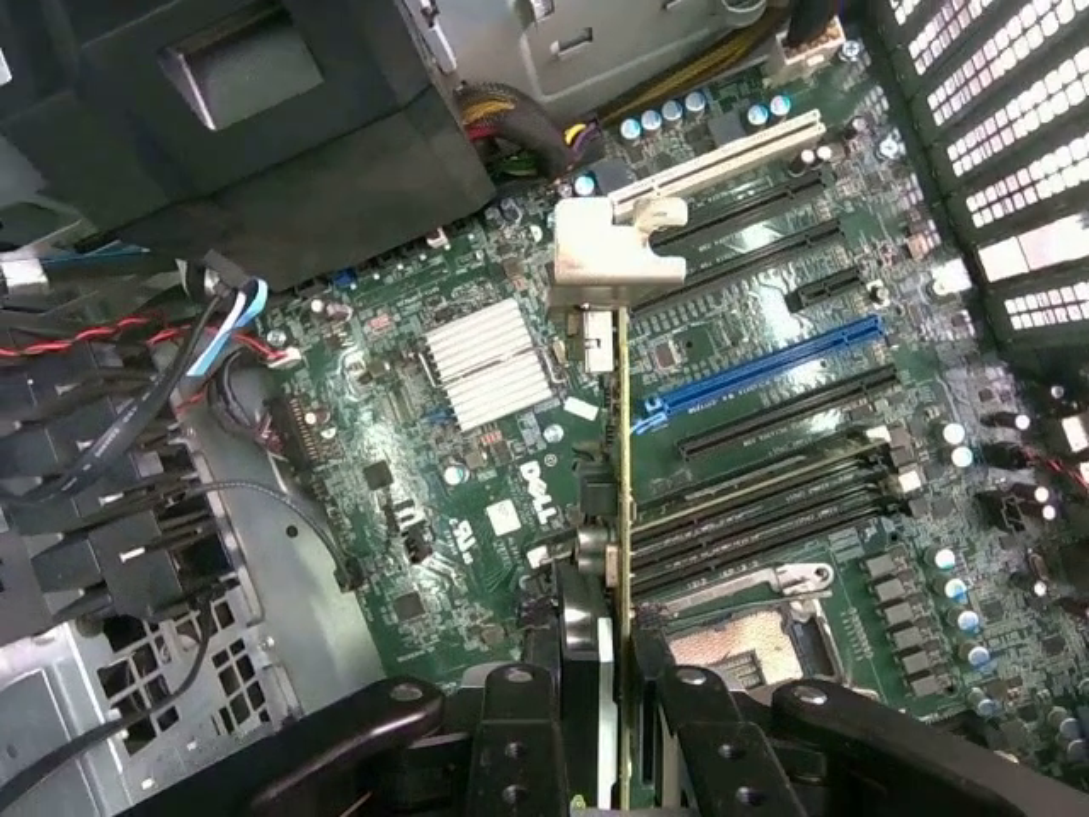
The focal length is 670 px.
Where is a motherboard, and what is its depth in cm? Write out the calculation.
Location: (848, 509)
Edge pixels: (387, 668), (1011, 380)
Apparent span = sqrt((1011 - 387)**2 + (668 - 380)**2) = 687 px
Physical span ~ 28.6 cm
Depth = focal length * physical span / apparent span = 670 * 28.6 / 687 = 27.9 cm
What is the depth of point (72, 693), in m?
0.224
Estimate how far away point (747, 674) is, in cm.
27.7
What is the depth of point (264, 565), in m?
0.315
